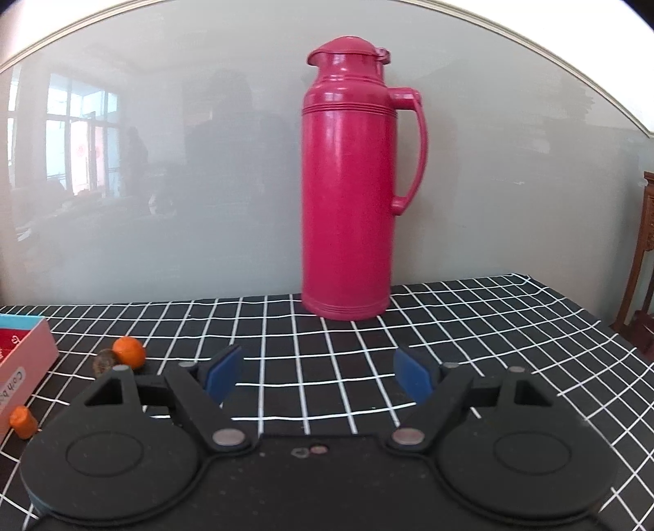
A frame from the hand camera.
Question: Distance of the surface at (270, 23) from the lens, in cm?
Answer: Roughly 34.9 cm

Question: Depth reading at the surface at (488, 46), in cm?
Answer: Roughly 39.8 cm

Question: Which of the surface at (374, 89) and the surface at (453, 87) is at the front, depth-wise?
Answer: The surface at (374, 89)

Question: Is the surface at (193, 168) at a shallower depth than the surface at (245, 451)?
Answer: Nope

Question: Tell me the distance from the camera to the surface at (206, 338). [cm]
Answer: Roughly 35.3 cm

